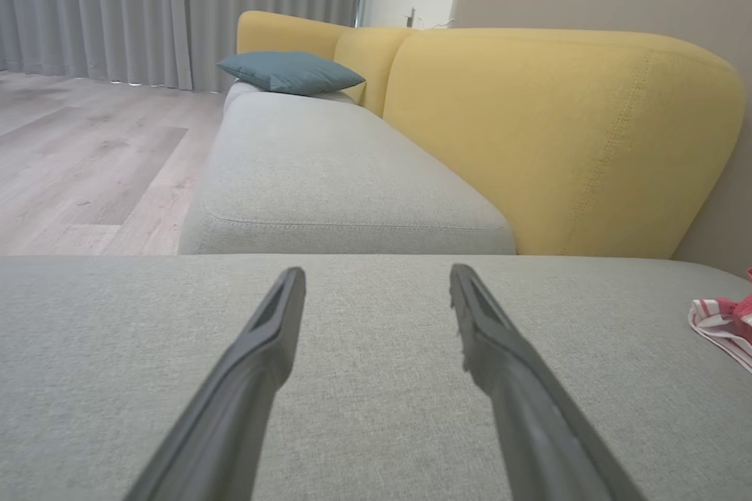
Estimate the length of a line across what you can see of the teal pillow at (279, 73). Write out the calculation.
Physical size ≈ 55.7 cm
Edge pixels: (228, 73), (354, 73)
Apparent size = 354 - 228 = 126 px
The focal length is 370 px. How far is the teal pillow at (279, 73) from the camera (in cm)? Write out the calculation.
Depth = focal length · physical size / apparent size = 370 · 55.7 / 126 = 163.6 cm
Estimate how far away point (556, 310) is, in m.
0.347
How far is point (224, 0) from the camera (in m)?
2.949
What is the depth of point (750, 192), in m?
0.622
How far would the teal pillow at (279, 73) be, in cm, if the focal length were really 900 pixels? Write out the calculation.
Depth = focal length · physical size / apparent size = 900 · 55.7 / 126 = 397.9 cm
